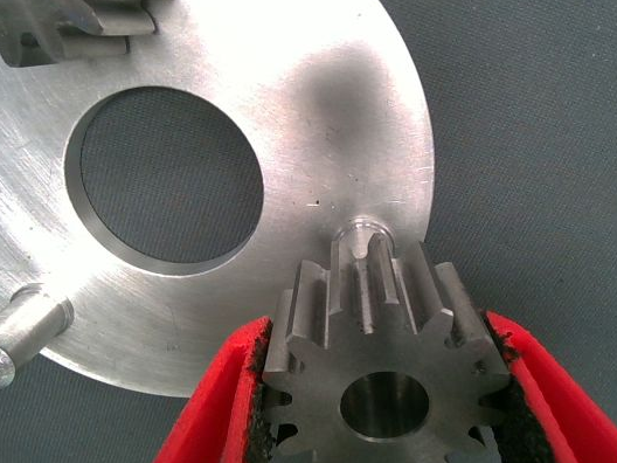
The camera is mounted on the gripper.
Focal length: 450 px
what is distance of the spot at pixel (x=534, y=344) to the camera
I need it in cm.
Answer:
Roughly 7.5 cm.
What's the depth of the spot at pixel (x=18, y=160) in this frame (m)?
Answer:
I'd say 0.112 m.
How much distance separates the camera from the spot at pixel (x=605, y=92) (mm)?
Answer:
It's roughly 104 mm from the lens.
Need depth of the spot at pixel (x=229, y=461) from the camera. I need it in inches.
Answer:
Close to 2.5 in.
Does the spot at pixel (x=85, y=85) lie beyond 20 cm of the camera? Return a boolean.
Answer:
false
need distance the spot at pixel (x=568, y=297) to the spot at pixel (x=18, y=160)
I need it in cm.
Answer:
15.2 cm or so.
